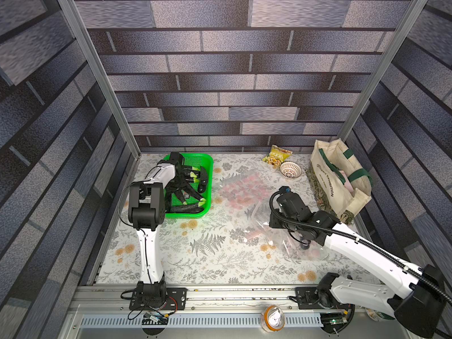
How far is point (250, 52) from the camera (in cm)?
85.1
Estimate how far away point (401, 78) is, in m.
0.786
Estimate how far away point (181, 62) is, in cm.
87.4
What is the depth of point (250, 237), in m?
0.906
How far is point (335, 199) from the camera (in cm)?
87.8
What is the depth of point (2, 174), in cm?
50.5
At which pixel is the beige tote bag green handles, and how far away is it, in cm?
(347, 184), 91.1 cm
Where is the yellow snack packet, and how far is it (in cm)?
(277, 155), 116.2 cm
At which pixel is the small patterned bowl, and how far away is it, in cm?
(289, 169), 113.3 cm
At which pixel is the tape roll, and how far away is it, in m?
(273, 318), 0.623 m
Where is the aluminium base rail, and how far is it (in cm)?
(228, 313), 74.3 cm
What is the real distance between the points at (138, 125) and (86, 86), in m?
0.320
